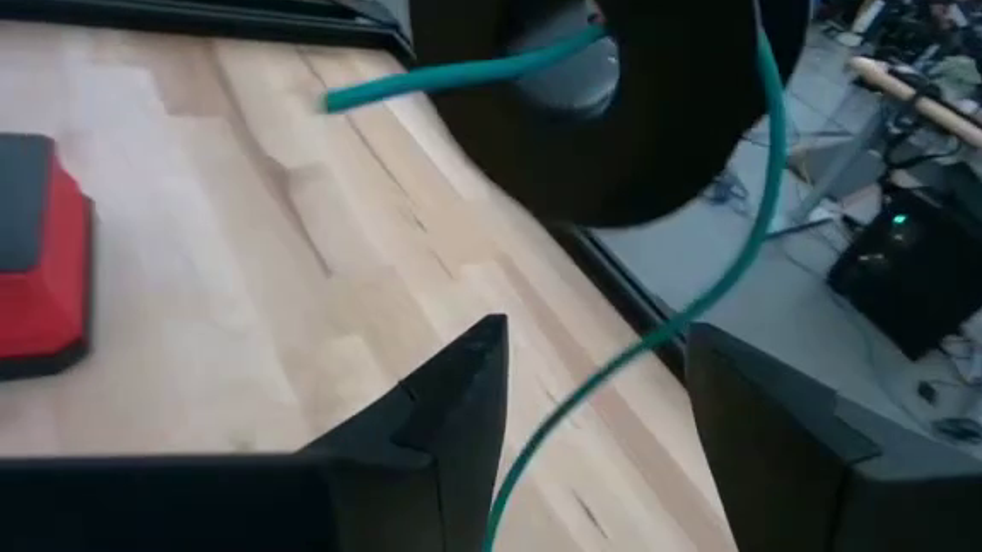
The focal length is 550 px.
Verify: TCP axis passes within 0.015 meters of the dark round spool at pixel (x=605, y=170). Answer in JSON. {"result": false}
